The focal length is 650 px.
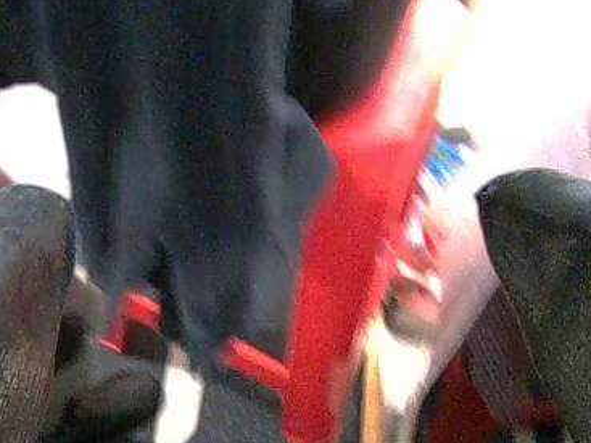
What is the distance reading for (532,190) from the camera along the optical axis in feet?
0.305

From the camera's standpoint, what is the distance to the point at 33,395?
0.254 feet

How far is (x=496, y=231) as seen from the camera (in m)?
0.104

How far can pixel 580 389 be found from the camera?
85 millimetres

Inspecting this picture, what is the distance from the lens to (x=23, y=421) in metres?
0.073

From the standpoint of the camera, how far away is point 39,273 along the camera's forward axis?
7.8cm
